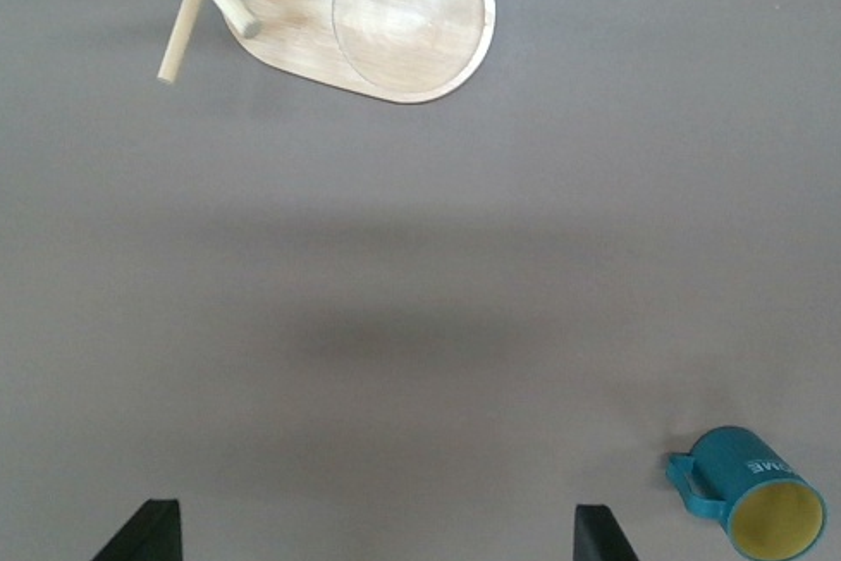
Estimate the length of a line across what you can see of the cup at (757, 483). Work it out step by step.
True size ≈ 7.6 cm
Opposite edges: (721, 522), (781, 458)
Size in the image = sqrt((781 - 721)^2 + (522 - 458)^2) = 88 px
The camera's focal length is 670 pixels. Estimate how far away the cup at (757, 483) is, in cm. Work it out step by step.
Distance from the camera = focal length * true size / size in the image = 670 * 7.6 / 88 = 57.9 cm
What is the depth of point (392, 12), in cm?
51.7
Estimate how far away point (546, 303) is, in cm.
58.3
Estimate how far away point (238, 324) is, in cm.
58.5
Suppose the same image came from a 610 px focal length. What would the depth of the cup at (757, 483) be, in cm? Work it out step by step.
Distance from the camera = focal length * true size / size in the image = 610 * 7.6 / 88 = 52.7 cm
